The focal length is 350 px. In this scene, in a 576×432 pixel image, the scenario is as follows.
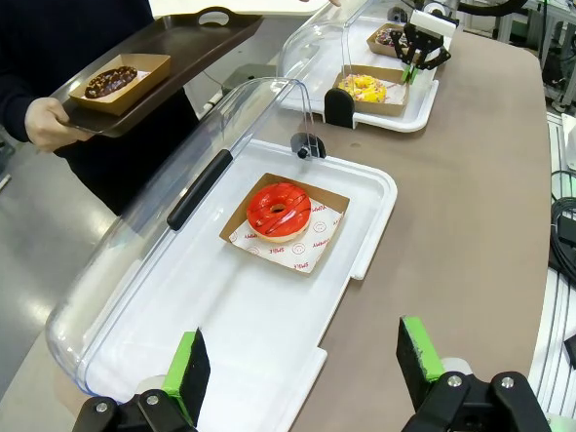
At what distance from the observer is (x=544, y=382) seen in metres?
0.433

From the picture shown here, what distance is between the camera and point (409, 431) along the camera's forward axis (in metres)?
0.071

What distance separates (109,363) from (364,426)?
0.343 meters

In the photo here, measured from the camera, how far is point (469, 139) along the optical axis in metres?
0.571

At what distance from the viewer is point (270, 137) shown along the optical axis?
0.603m

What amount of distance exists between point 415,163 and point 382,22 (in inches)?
20.60

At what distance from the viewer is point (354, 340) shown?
1.328 ft

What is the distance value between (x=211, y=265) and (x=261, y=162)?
0.643 feet

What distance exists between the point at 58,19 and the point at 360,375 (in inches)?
26.92

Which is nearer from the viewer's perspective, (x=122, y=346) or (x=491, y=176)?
(x=122, y=346)

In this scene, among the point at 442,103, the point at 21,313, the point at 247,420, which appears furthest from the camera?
the point at 21,313

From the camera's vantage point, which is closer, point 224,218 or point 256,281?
point 256,281

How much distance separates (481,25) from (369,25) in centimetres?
233.6

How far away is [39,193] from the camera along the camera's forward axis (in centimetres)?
213.7

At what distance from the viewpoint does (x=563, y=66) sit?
6.004ft

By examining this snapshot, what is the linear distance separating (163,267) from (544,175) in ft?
2.145

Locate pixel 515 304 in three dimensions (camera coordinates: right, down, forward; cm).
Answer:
(30.2, 11.6, 39.1)

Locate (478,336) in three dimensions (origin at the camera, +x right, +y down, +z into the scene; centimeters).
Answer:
(23.7, 15.0, 37.9)

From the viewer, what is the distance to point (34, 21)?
0.395 metres

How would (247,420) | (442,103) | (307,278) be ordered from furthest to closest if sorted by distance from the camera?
(442,103) → (307,278) → (247,420)

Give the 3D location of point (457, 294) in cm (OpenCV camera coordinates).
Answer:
(22.1, 10.1, 41.7)

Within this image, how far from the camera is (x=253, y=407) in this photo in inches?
14.48
